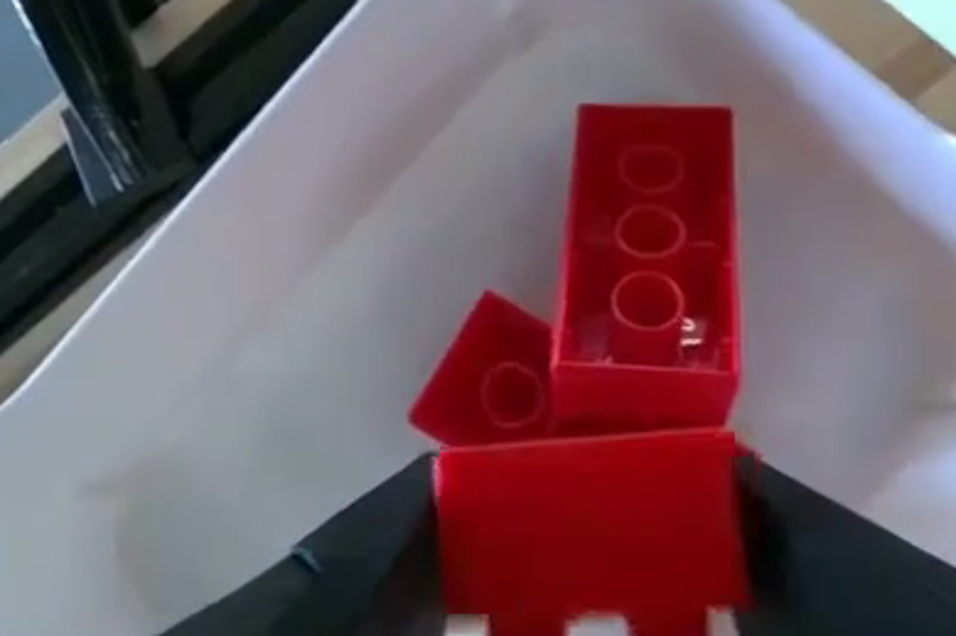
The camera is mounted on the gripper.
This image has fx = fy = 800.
**Question:** Which gripper-frame move puts the fingers right at the red block located at 647,364? Use cm. Positive means right and down and forward.
**Answer:** [1.1, -0.8, 3.0]

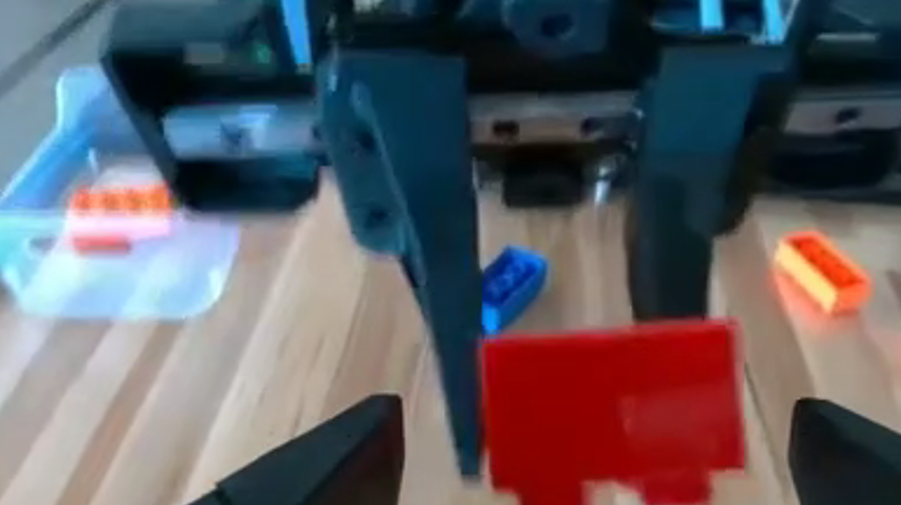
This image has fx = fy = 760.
**Question:** Which gripper-frame move puts the fingers right at the red block located at 609,403? Use cm. Use signs: + is right and down and forward.
**Answer:** [-0.2, -1.1, -1.1]

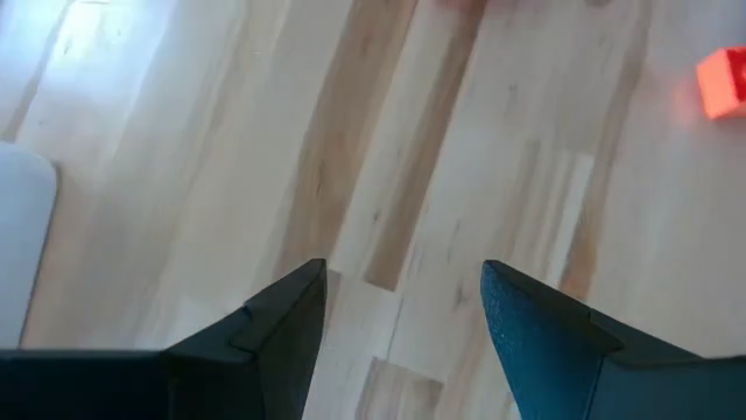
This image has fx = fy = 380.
**Question:** Which gripper-frame move puts the fingers right at the small orange brick located at 720,70? Use cm. Use signs: + is right and down and forward.
**Answer:** [17.2, -5.9, 11.6]

